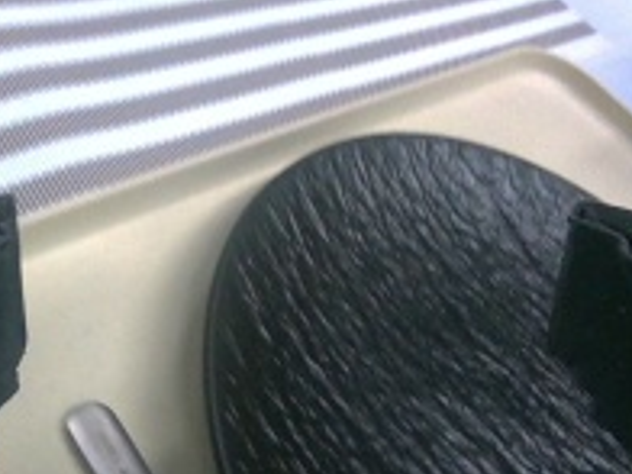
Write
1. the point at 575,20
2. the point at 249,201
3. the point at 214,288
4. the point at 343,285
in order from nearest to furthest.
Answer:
the point at 214,288 < the point at 343,285 < the point at 249,201 < the point at 575,20

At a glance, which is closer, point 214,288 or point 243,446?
point 243,446

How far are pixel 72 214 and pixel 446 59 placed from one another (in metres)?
0.224

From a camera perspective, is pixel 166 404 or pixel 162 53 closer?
pixel 166 404

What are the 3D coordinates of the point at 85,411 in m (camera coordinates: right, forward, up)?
(-0.059, 0.173, -0.044)

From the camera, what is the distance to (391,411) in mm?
198

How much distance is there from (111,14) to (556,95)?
0.750ft

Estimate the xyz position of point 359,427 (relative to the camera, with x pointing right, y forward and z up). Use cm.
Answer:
(1.1, 19.0, -5.0)

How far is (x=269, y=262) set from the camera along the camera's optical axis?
0.206 m

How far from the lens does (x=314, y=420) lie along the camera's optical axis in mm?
185

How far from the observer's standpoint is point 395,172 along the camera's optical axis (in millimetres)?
251

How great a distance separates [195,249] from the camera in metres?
0.218

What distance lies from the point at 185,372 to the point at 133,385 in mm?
15

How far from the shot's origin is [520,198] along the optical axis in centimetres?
27.4

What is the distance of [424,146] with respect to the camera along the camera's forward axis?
26.3 centimetres

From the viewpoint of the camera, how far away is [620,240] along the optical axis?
0.091 metres

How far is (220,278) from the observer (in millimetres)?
195

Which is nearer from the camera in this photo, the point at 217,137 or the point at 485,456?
the point at 485,456

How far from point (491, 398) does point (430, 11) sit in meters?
0.236

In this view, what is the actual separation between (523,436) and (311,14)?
0.212 meters

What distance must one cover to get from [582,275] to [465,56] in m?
0.288

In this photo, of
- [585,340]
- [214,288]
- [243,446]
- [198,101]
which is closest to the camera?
[585,340]

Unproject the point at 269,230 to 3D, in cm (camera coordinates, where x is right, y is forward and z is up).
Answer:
(-1.5, 21.3, 0.2)
